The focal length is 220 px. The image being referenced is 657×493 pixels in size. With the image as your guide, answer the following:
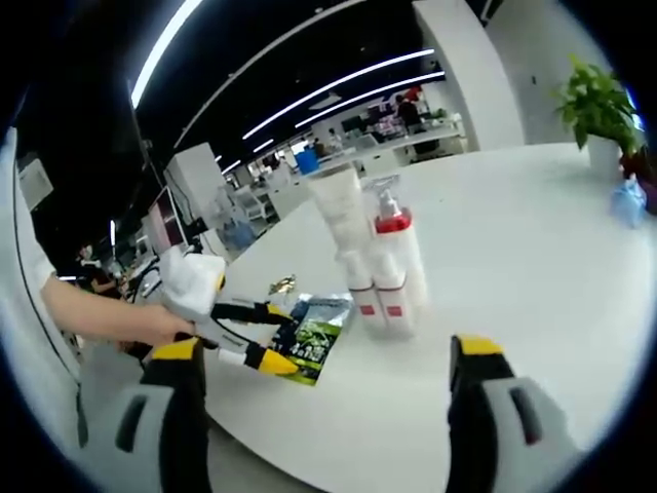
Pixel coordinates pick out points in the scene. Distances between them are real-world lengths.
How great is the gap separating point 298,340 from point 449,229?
34.2 centimetres

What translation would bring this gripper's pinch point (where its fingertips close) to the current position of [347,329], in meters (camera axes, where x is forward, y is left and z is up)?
(0.149, -0.017, -0.059)

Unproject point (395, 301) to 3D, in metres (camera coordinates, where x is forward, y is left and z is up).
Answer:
(0.197, -0.067, -0.055)

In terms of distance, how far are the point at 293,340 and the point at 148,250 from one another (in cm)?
162.6

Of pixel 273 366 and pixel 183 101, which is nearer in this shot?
pixel 273 366

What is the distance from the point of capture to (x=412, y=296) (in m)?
0.209

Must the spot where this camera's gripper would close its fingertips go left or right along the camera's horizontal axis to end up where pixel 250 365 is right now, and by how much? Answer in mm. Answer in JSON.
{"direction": "left", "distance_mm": 98}

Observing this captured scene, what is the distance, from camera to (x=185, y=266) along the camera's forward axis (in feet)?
0.613

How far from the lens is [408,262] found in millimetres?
209

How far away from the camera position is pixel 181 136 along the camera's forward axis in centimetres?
326.1

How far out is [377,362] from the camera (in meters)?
0.212

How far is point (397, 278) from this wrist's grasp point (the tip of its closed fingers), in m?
0.084

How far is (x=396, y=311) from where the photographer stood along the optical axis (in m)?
0.203

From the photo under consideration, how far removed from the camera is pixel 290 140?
5215 millimetres

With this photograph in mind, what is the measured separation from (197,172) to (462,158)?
195.61 inches

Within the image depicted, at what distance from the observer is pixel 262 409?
0.199 metres

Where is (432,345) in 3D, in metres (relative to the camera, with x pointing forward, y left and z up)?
(0.197, -0.117, -0.111)

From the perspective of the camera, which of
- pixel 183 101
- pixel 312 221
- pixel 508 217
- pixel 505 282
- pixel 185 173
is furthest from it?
pixel 185 173

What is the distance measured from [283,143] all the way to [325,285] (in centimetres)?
569.5

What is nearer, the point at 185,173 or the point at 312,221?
the point at 312,221

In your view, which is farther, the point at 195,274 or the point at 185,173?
the point at 185,173

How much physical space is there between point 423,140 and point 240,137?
4.591m

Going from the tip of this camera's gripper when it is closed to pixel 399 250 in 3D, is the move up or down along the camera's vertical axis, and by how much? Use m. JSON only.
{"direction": "up", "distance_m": 0.050}

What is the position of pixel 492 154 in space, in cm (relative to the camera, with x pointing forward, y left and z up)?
(67.5, -73.1, 39.9)

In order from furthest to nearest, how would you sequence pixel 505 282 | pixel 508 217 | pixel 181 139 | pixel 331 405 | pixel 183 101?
1. pixel 181 139
2. pixel 183 101
3. pixel 508 217
4. pixel 505 282
5. pixel 331 405

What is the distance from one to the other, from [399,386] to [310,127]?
6249 mm

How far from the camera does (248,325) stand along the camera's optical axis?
1.220 ft
